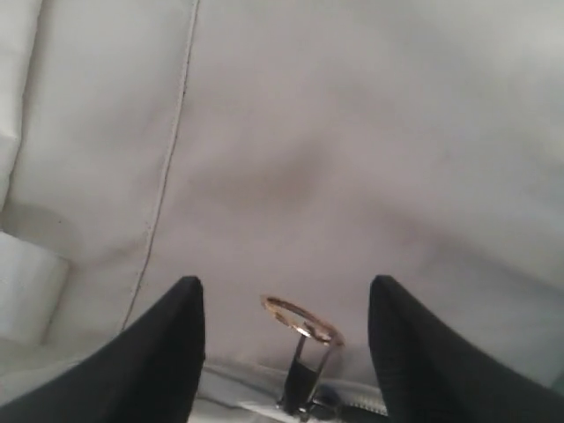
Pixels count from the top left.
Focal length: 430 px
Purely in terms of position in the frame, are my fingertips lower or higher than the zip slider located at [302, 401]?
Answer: higher
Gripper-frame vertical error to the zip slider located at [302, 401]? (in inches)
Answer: 3 inches down
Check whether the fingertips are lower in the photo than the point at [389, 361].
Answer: no
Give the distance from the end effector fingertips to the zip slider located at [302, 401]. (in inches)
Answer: 4 inches
